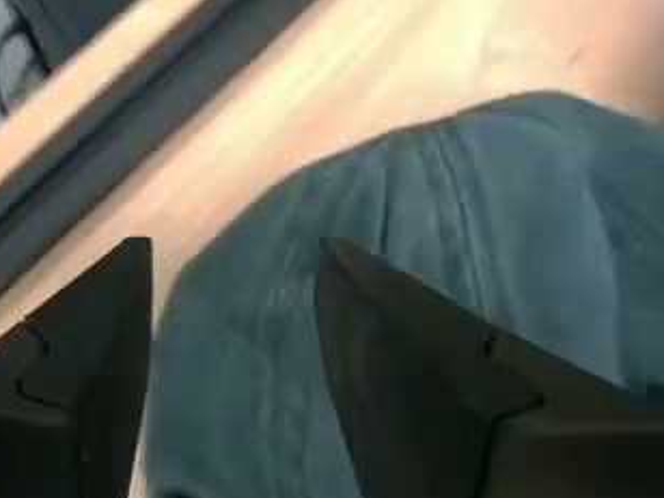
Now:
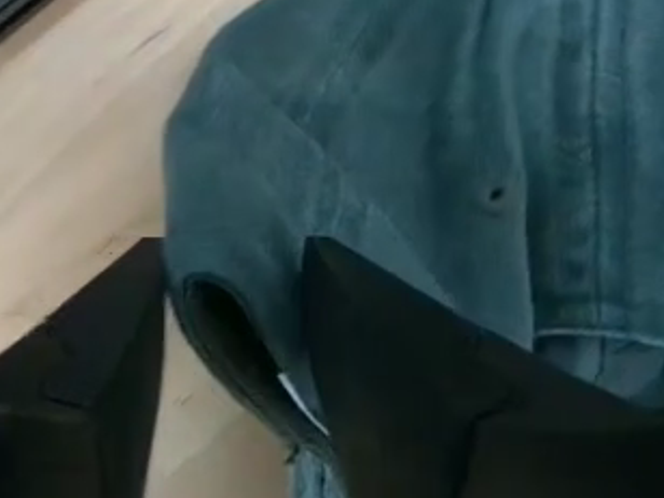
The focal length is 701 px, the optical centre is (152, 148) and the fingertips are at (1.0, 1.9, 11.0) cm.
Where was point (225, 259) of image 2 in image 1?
[190, 474]
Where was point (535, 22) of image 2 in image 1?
[423, 243]
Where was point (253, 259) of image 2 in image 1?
[209, 465]
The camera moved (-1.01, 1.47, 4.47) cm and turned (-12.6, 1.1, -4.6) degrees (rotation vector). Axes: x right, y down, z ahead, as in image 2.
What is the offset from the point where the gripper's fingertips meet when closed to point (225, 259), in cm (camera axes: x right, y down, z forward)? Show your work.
Match in image 1: (190, 474)
Lens distortion: small
With the camera's turn undone = (190, 474) rotated by (12.6, -1.1, 4.6) degrees = (156, 303)
Shift in x = 156 - 225 = -69 px
Pixels from centre = 156 - 152 = 4 px
Depth = (focal length * move right - pixels from centre * move ahead) / shift = (701 * (-1.01) - 4 * 4.47) / (-69) = (-708.01 - 17.88) / (-69) = -725.89 / (-69) = 10.5 cm
Right of the camera = (x - centre x) * depth / focal length = (225 - 152) * 10.5 / 701 = 1.1 cm
Down from the camera = (y - centre y) * depth / focal length = (259 - 148) * 10.5 / 701 = 1.7 cm
From the fingertips = (right, down, depth) - fingertips = (1.1, 1.7, 10.5) - (1.0, 1.9, 11.0) = (0.1, -0.2, -0.5) cm
Between the fingers? yes
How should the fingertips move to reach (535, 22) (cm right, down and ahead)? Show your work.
Match in image 1: (423, 243)
Lens distortion: small
With the camera's turn undone = (423, 243) rotated by (12.6, -1.1, 4.6) degrees = (403, 109)
Shift in x = 403 - 535 = -132 px
Pixels from centre = 403 - 152 = 251 px
Depth = (focal length * move right - pixels from centre * move ahead) / shift = (701 * (-1.01) - 251 * 4.47) / (-132) = (-708.01 - 1121.97) / (-132) = -1829.98 / (-132) = 13.9 cm
Right of the camera = (x - centre x) * depth / focal length = (535 - 152) * 13.9 / 701 = 7.6 cm
Down from the camera = (y - centre y) * depth / focal length = (22 - 148) * 13.9 / 701 = -2.5 cm
From the fingertips = (right, down, depth) - fingertips = (7.6, -2.5, 13.9) - (1.0, 1.9, 11.0) = (6.6, -4.4, 2.9) cm
Between the fingers? no
